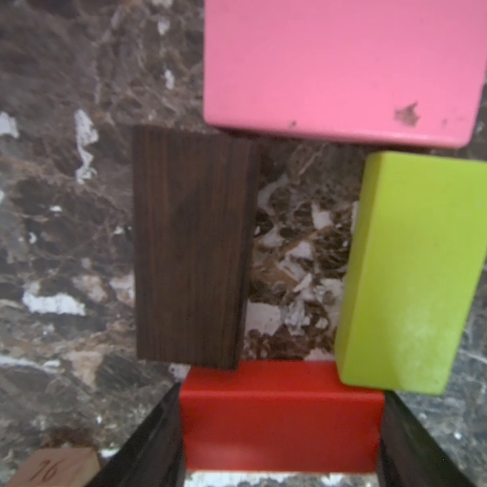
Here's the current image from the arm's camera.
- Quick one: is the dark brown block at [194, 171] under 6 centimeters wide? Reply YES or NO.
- YES
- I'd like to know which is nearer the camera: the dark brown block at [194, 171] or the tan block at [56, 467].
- The dark brown block is in front.
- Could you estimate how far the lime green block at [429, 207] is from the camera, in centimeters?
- I'd estimate 6.5 centimeters.
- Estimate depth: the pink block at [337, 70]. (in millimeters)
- 58 millimeters or so.
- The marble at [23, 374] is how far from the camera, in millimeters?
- It's roughly 99 millimeters from the lens.
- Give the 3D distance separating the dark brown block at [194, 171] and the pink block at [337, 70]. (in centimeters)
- approx 3.8 centimeters
